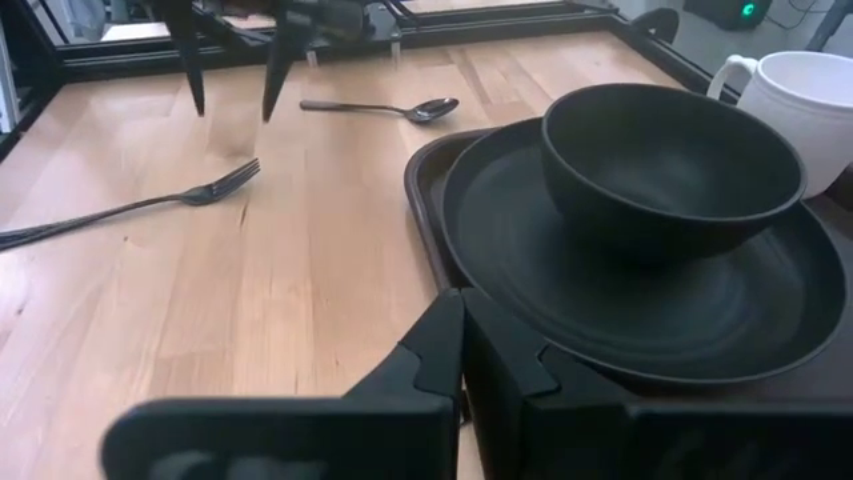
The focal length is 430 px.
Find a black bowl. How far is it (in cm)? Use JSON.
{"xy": [673, 174], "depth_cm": 31.0}
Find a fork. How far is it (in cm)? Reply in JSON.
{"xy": [203, 195], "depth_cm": 35.5}
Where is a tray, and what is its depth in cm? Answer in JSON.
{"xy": [819, 380], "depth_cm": 23.8}
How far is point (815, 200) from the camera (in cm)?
34.0
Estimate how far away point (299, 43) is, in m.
0.33
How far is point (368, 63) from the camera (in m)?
0.54
